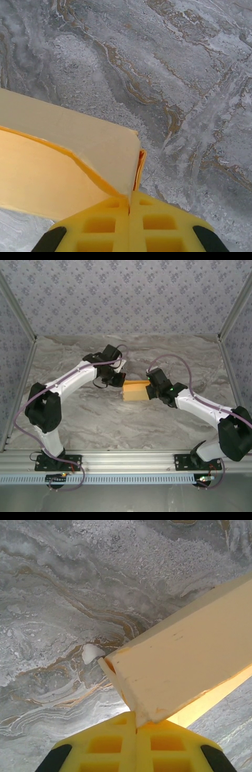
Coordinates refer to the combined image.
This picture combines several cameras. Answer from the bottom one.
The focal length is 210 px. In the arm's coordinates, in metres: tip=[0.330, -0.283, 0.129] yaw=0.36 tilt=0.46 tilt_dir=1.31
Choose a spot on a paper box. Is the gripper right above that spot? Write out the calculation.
Paper box: pixel (208, 656)
Going straight down, the gripper lands at: (103, 673)
Gap right in the image ≈ 0.032 m
Gap up in the image ≈ 0.029 m
Image right, in the arm's axes = (cos(yaw), sin(yaw)) = (cos(0.36), sin(0.36)) = (0.936, 0.352)
Image up, in the arm's axes = (-sin(yaw), cos(yaw)) = (-0.352, 0.936)
Move = gap right · image right + gap up · image up = 0.032 · (0.936, 0.352) + 0.029 · (-0.352, 0.936) = (0.020, 0.038) m
Goal = tip + move = (0.330, -0.283) + (0.020, 0.038) = (0.350, -0.245) m
Length of the move = √(0.020² + 0.038²) = 0.043 m
Lined up (within 0.02 m)? 0.043 ≥ 0.02, so no
